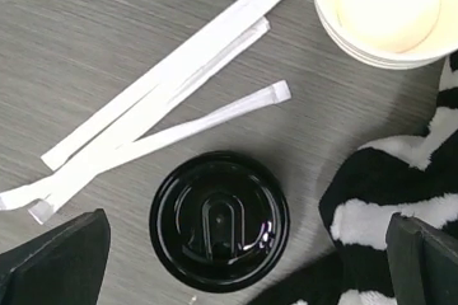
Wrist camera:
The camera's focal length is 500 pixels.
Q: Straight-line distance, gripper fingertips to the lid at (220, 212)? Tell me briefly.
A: The lid at (220, 212) is located 0.185 meters from the end effector's fingertips.
